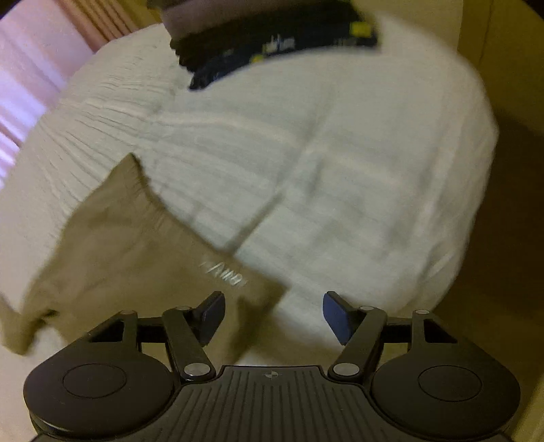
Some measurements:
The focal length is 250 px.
What's the camera depth reading for the point at <98, 164>?
~37.1 centimeters
Looking at this photo, what's the depth of the point at <166, 273>?
~22.5 centimeters
How far apart, point to point, are the point at <295, 35> and the point at <98, 164>?
~39.2 centimeters
What depth would a depth sensor at the camera report for the point at <164, 288>?
~21.9 centimeters
When you look at this photo, can you tell me which of the two, the point at <295, 35> or the point at <230, 243>, is positioned farther away from the camera that took it?
The point at <295, 35>
Along the viewing direction, how far away is the point at <245, 76>?
~29.5 centimeters
The point at <230, 243> is how far from the point at <262, 37>?
~28.2 centimeters
From this vantage point, how far off is the point at <262, 37>?
~26.6 centimeters
